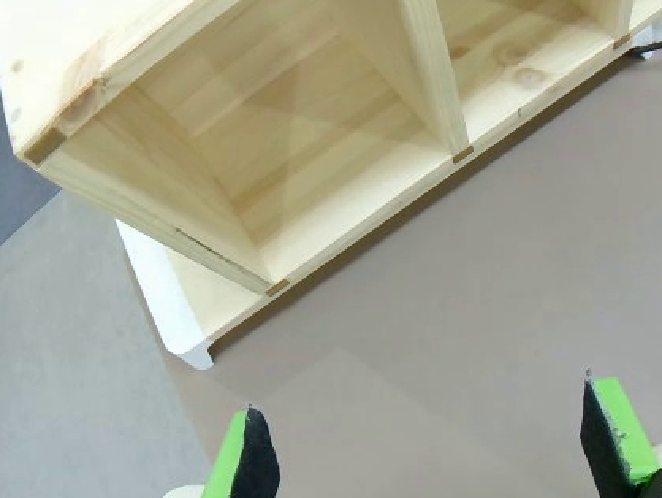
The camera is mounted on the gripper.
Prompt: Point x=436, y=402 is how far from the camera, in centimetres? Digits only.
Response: 47.0

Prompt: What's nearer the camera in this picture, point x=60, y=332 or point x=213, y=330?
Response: point x=213, y=330

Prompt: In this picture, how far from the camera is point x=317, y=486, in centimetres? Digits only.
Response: 48.1

